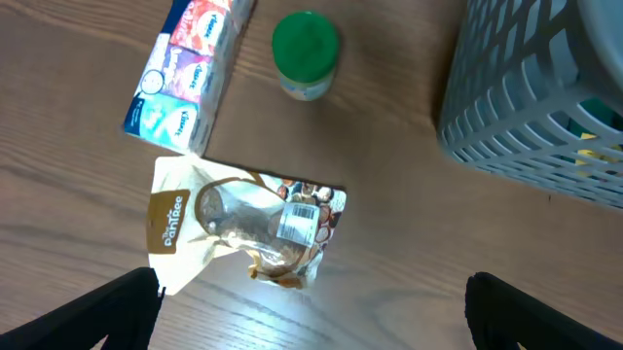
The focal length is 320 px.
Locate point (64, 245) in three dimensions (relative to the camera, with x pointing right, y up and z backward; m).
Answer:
(-0.292, -0.082, -0.366)

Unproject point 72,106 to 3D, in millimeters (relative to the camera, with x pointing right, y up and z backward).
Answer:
(-300, 86, -388)

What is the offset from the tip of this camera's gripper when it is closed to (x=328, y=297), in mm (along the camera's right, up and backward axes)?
(17, -106, -267)

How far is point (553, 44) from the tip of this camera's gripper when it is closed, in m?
0.167

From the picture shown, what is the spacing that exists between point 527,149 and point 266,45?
1.026ft

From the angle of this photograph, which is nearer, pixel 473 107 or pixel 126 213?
pixel 473 107

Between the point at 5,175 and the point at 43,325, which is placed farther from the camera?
the point at 5,175

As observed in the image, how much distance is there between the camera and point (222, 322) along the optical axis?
358 mm

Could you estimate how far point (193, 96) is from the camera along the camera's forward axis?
0.334m

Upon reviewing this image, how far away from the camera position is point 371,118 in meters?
0.389

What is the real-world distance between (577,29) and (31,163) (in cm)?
51.8

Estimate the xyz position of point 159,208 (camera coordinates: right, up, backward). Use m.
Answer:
(-0.174, -0.036, -0.353)

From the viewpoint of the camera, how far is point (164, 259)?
32.8 cm

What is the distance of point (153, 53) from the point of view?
33.5 cm

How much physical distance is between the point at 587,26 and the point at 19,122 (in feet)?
1.754

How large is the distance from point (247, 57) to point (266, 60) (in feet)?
0.078

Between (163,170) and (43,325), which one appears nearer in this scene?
(43,325)

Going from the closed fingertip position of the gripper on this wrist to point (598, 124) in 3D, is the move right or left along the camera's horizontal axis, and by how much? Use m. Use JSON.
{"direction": "right", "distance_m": 0.144}

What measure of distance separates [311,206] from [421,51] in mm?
242

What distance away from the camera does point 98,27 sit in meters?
0.401

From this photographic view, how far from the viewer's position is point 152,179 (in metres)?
0.377

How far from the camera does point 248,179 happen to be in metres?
0.370

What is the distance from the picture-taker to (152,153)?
38.1 centimetres

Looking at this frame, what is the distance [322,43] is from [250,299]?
290 mm

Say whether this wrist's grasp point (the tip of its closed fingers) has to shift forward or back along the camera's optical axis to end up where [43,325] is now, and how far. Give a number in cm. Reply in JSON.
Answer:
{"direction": "back", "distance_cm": 3.4}

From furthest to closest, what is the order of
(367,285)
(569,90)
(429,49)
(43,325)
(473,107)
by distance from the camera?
(429,49), (367,285), (473,107), (569,90), (43,325)

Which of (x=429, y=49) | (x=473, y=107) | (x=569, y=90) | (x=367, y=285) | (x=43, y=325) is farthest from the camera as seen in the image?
(x=429, y=49)
